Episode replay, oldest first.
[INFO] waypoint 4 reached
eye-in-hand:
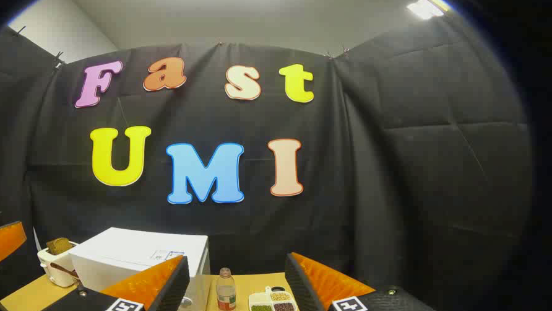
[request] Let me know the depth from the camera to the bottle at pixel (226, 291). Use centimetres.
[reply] Approximately 42.0 centimetres.
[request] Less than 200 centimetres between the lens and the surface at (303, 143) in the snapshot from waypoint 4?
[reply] Yes.
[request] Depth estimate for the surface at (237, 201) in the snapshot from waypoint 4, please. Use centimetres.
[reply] Approximately 85.1 centimetres.
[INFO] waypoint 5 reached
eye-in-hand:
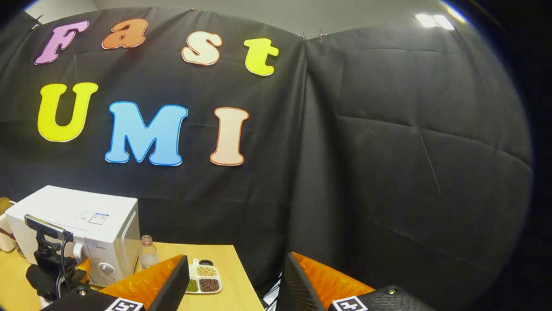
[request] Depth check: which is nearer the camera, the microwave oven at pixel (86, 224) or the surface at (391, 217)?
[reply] The microwave oven at pixel (86, 224).
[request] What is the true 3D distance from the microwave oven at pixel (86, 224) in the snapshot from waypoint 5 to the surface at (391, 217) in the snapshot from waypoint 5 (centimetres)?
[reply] Approximately 91.8 centimetres.
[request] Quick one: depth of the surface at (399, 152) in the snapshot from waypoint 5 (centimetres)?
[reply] Approximately 58.8 centimetres.
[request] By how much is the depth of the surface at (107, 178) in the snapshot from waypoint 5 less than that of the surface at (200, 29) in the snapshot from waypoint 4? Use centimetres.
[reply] 103.9 centimetres.
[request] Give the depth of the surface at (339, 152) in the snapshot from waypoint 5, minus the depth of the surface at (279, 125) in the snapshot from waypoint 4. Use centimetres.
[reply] -18.9 centimetres.
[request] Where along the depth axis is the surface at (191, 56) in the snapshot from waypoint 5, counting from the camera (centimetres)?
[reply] Approximately 75.7 centimetres.
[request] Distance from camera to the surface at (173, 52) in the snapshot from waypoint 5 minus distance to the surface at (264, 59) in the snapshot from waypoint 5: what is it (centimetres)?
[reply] Approximately -22.3 centimetres.
